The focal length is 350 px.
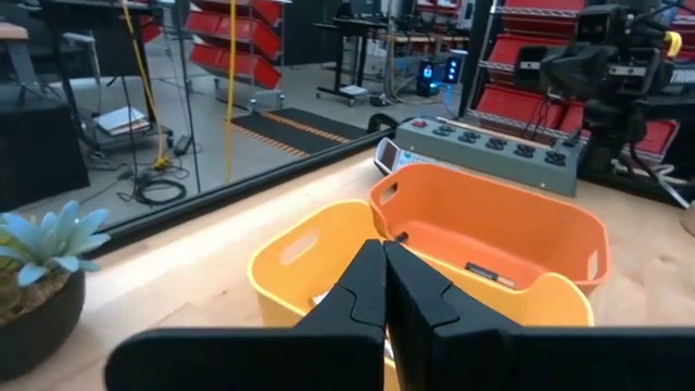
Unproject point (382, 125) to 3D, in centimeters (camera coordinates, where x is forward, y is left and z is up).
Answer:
(80.3, -7.4, 17.0)

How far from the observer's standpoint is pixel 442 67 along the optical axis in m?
5.951

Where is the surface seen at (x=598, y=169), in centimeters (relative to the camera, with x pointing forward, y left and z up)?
(64.3, -45.8, 5.5)

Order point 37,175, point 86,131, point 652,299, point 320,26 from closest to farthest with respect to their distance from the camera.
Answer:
1. point 652,299
2. point 37,175
3. point 86,131
4. point 320,26

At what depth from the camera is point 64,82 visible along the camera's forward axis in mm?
2699

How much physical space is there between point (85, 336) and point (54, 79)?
11.287ft

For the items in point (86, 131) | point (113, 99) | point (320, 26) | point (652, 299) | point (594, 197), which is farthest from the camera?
point (320, 26)

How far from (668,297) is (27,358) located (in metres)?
0.569

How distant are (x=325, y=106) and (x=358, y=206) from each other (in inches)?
191.73

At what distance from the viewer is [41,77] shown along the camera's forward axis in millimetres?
2648

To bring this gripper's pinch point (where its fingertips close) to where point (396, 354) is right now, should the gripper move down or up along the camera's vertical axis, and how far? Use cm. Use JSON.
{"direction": "down", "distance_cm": 1.9}

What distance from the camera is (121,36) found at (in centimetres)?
282.9

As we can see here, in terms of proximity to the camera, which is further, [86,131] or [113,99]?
[113,99]

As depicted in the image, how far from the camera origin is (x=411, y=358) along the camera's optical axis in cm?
7.2

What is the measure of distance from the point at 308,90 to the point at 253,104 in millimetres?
1497

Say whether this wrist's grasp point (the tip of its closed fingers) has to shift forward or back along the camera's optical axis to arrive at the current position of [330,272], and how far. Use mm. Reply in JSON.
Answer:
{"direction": "forward", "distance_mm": 200}

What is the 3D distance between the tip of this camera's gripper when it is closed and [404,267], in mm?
25

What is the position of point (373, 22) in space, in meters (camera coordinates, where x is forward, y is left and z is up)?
(4.881, -0.314, 2.476)

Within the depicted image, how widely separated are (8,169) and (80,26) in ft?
4.087

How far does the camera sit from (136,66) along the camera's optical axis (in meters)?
2.943

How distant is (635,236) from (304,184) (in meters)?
0.476

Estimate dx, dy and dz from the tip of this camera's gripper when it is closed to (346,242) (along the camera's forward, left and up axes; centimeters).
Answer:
(20.8, 1.3, -2.0)

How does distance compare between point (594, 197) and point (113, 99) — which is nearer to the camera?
point (594, 197)

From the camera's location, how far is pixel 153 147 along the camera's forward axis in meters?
3.159

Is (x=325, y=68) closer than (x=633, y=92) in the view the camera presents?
No

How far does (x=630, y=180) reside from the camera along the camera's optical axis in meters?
0.626

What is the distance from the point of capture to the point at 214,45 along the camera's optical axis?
4656 millimetres
